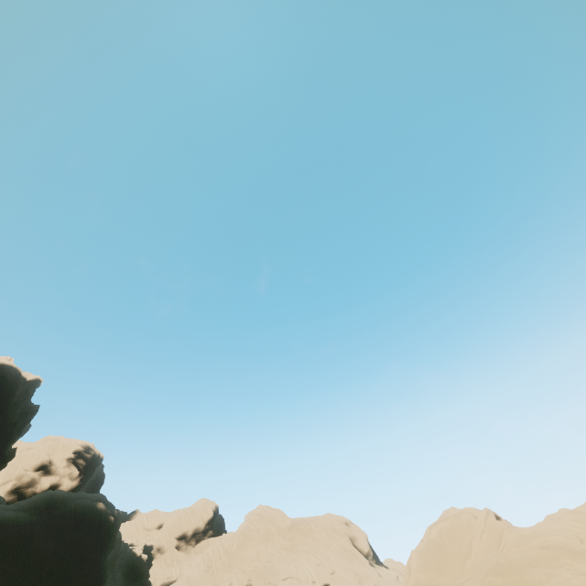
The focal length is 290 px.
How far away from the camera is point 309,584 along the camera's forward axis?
196 ft

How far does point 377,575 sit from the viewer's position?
192ft

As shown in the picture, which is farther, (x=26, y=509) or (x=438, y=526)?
(x=26, y=509)

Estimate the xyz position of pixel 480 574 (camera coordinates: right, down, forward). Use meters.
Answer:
(9.79, 14.72, 15.32)

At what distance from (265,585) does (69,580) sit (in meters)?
51.9

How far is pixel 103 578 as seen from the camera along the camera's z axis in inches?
1160

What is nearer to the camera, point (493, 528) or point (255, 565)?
point (493, 528)

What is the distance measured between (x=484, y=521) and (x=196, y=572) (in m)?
79.4

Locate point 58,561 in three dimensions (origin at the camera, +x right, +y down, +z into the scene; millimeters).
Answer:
(-22982, 26297, 28672)

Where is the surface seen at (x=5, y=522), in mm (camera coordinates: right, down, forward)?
(-29976, 23876, 30500)

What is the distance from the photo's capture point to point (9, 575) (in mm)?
25859

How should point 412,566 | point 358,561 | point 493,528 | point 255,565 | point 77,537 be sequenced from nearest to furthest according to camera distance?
point 493,528 → point 412,566 → point 77,537 → point 358,561 → point 255,565

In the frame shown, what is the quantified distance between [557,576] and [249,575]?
3079 inches

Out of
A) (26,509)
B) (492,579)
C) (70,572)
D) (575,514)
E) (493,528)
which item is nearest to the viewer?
(492,579)

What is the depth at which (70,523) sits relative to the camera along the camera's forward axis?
32.4 m

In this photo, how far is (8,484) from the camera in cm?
7900

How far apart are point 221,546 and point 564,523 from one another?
86672 mm

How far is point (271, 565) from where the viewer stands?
6550 centimetres

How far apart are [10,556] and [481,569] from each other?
131 feet

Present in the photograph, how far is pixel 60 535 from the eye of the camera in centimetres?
3106

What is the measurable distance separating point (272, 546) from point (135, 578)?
126ft

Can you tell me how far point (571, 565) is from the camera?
13.1 metres
